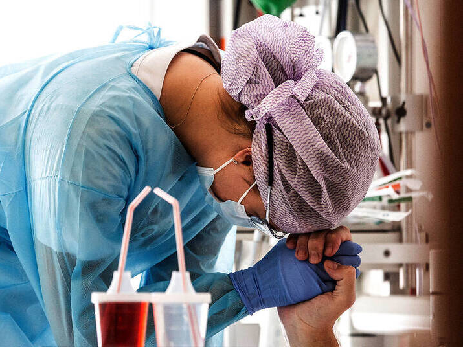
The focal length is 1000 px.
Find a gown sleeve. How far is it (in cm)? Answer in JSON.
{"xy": [79, 222], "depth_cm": 133.6}
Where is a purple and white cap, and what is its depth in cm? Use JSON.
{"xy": [300, 125], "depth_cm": 140.5}
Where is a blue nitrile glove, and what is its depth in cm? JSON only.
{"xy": [289, 276], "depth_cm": 155.4}
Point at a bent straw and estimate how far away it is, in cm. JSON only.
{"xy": [180, 257], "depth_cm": 107.5}
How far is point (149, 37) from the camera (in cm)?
164.9
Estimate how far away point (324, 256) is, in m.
1.581
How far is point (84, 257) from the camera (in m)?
1.331
